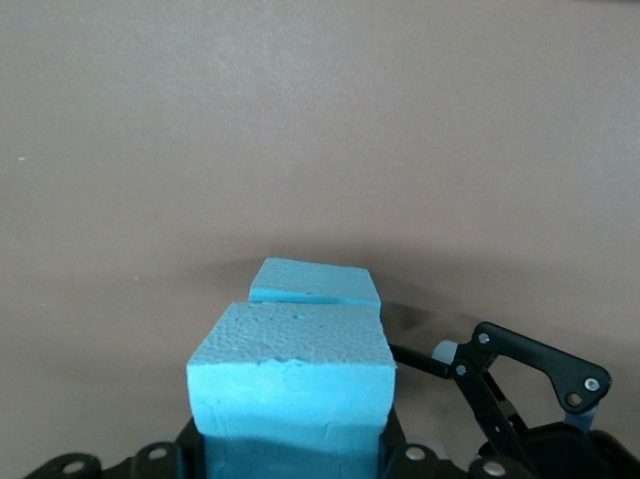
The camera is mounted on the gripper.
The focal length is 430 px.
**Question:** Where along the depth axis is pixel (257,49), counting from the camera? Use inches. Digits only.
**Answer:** 8.8

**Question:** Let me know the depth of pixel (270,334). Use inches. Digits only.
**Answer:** 5.3

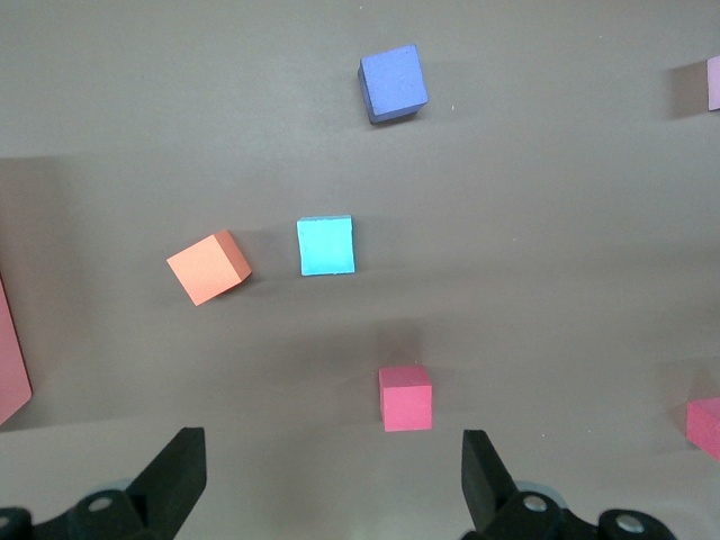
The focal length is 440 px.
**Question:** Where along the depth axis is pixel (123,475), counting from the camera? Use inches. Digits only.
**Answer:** 23.0

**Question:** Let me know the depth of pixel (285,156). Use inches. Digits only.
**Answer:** 20.1

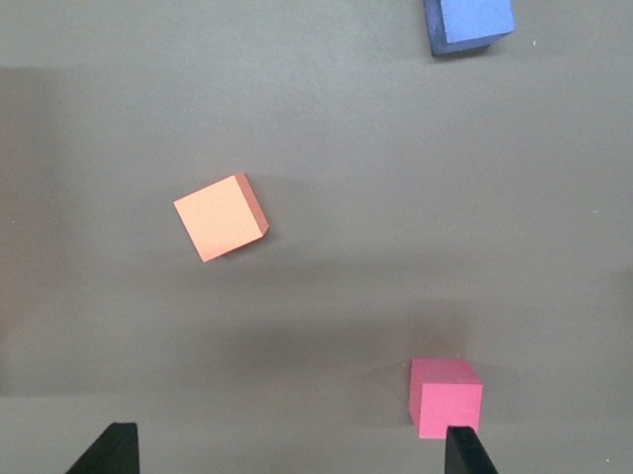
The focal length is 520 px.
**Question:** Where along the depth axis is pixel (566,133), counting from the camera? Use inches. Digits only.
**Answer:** 19.9

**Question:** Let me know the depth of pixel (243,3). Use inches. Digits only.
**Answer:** 19.0

